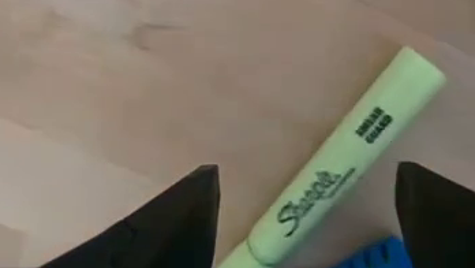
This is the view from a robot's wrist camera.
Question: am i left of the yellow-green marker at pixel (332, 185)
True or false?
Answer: true

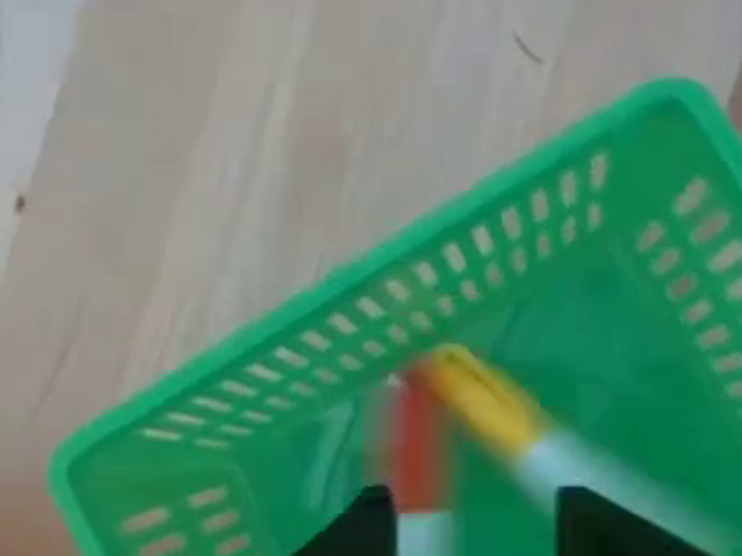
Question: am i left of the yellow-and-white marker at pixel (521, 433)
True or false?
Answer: true

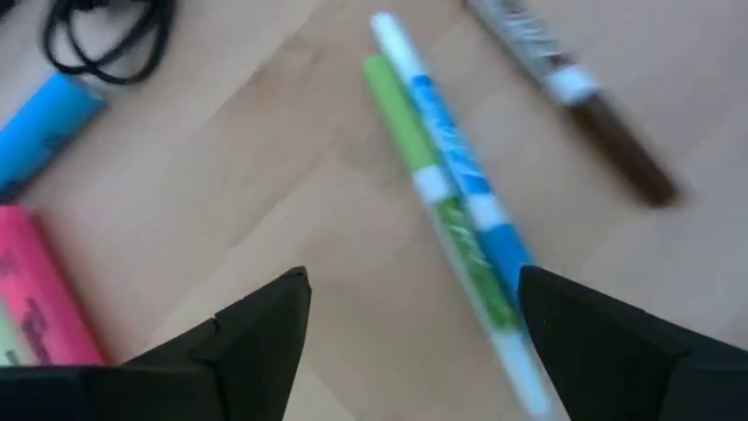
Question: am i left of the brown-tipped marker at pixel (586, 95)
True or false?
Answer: true

